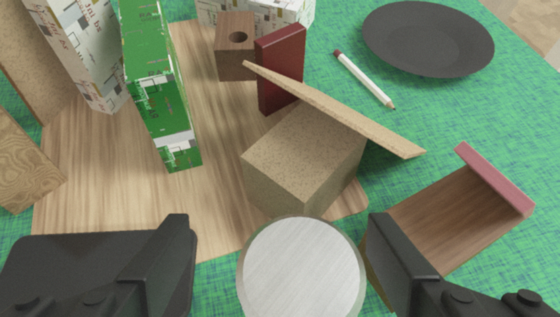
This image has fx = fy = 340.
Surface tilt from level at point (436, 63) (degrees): 0
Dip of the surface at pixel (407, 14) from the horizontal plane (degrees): 26
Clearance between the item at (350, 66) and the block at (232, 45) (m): 0.103
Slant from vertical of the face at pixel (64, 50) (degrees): 0
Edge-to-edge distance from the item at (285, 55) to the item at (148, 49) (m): 0.076
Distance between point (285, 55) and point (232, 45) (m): 0.085
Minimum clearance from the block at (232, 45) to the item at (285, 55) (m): 0.044
